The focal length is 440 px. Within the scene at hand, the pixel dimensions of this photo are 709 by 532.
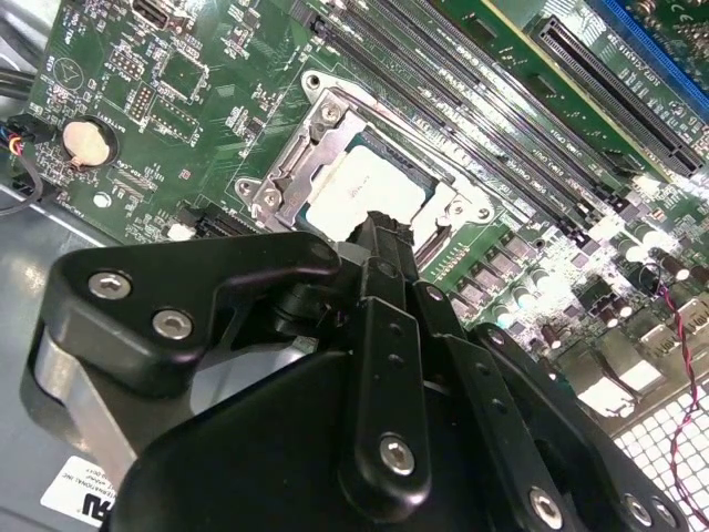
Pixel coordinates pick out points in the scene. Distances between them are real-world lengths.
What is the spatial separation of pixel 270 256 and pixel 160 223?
0.446 ft

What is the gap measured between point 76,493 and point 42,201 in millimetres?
136

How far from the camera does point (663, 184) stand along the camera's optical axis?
0.623 ft

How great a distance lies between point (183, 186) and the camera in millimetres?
202

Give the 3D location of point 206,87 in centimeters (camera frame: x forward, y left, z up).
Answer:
(18.1, 6.0, 7.3)

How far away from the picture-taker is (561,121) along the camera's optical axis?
0.577 feet

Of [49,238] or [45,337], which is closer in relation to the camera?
[45,337]

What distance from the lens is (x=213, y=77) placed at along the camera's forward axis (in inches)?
7.06

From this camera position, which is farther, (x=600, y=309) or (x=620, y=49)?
(x=600, y=309)

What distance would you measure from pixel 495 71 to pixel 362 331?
133 millimetres

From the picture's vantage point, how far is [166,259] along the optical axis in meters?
0.081

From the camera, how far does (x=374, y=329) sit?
88mm

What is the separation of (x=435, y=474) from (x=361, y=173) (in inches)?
5.42

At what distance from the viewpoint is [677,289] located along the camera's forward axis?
208mm

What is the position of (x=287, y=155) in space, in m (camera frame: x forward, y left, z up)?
(0.187, 0.028, 0.046)

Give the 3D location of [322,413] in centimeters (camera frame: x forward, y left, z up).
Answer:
(7.2, 0.5, -2.5)

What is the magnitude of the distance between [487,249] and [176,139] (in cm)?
15.1

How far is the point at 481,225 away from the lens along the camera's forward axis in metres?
0.204

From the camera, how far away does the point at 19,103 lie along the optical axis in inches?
7.96

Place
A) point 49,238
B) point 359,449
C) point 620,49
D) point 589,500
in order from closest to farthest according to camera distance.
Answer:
point 359,449
point 589,500
point 620,49
point 49,238

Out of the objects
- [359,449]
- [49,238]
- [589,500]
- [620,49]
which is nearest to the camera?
[359,449]

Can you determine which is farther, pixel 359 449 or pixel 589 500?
pixel 589 500

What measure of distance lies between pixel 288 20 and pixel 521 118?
0.329 ft
